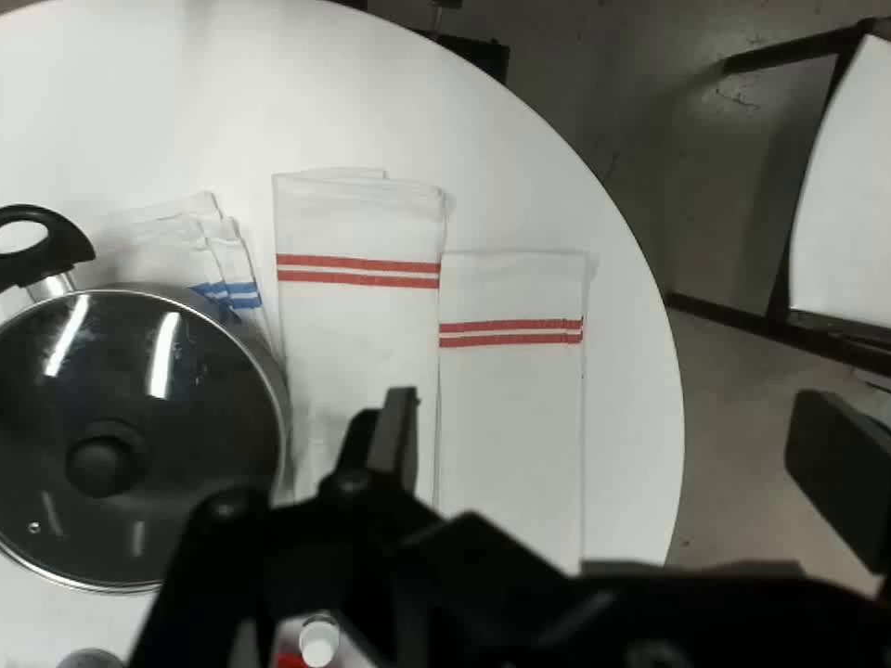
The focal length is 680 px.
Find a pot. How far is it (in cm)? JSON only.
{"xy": [68, 236], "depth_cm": 49.5}
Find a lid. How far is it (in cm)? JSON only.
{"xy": [184, 418], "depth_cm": 52.3}
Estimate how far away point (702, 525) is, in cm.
173.4
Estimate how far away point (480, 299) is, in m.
0.65
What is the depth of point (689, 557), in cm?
174.7
